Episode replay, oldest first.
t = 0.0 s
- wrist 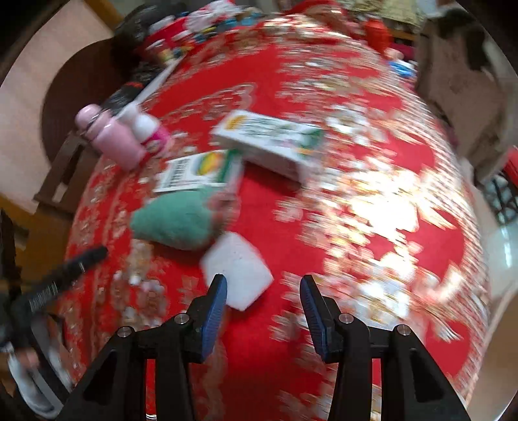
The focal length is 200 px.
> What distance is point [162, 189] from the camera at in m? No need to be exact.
around 0.21 m
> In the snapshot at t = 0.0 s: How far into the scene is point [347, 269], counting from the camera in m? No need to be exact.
around 0.15 m
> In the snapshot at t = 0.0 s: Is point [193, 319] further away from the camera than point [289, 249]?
no
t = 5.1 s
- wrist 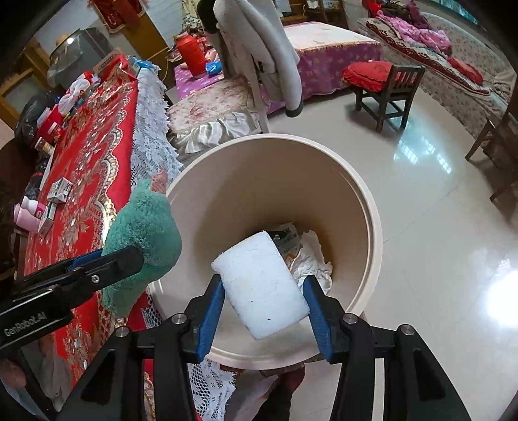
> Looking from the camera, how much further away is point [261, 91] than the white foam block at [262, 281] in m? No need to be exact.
around 0.49 m
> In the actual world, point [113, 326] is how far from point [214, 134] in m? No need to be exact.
around 0.68 m
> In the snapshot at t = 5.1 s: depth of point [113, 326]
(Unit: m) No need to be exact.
around 0.15 m
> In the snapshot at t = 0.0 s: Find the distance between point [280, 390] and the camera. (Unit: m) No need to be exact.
around 0.12 m
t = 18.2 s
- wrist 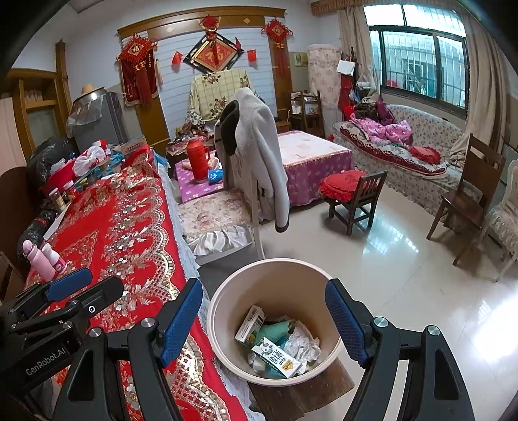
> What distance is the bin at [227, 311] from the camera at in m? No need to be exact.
around 0.41 m
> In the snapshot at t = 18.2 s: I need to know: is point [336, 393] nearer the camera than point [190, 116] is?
yes
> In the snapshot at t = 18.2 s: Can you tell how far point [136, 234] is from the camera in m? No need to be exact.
around 0.50 m
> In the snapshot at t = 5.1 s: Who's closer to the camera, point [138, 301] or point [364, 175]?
point [138, 301]
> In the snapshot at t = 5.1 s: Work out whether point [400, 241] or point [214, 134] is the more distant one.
point [400, 241]
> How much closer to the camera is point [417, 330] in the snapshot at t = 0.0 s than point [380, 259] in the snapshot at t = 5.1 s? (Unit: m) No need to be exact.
0.05 m
